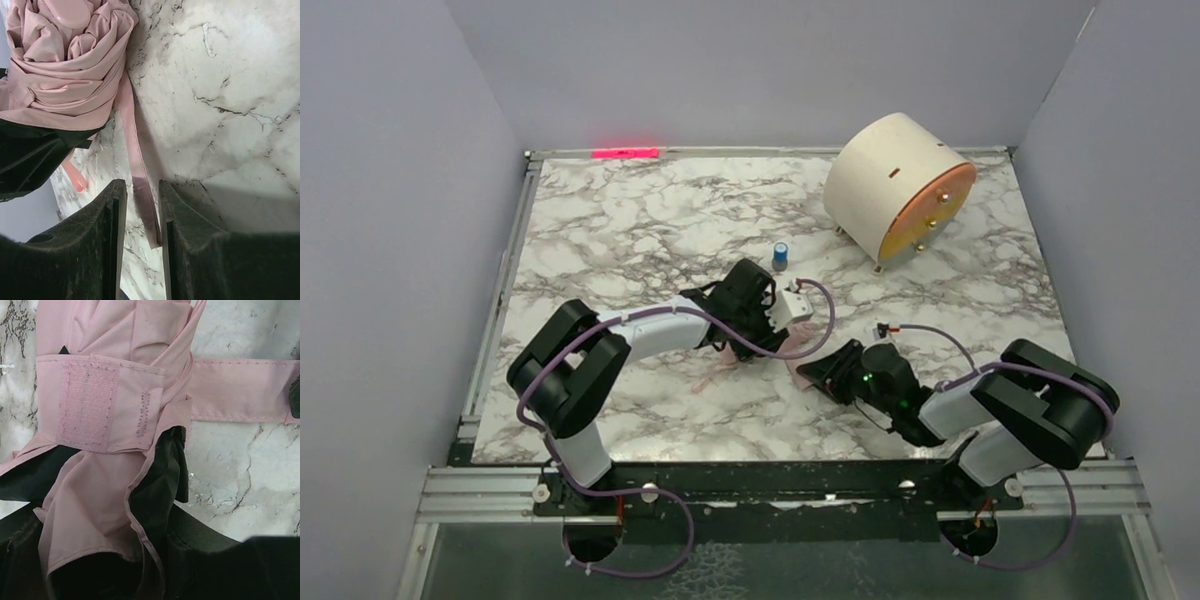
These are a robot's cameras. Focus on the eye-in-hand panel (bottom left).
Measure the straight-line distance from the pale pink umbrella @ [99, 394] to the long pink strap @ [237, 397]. 3.2 in
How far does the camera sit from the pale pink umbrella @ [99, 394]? 3.3 in
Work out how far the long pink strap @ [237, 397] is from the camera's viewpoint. 5.5 in
